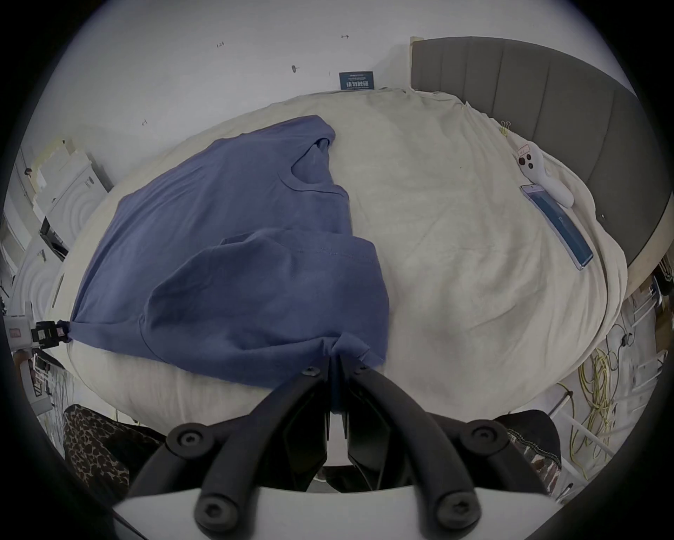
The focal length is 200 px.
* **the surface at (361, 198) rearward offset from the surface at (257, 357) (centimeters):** 7.5
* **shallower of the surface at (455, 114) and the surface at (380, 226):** surface at (380, 226)
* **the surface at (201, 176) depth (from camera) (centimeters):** 29.6
